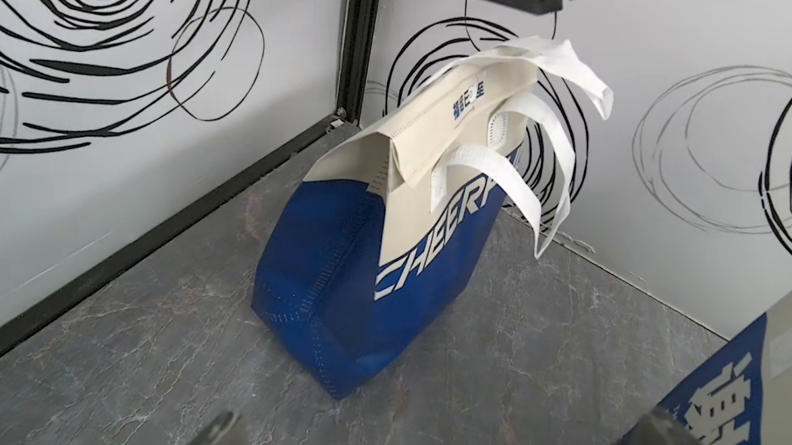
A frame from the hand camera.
Robot, is the bag located at (404, 210) under 10 centimeters from your finger tips?
Answer: No
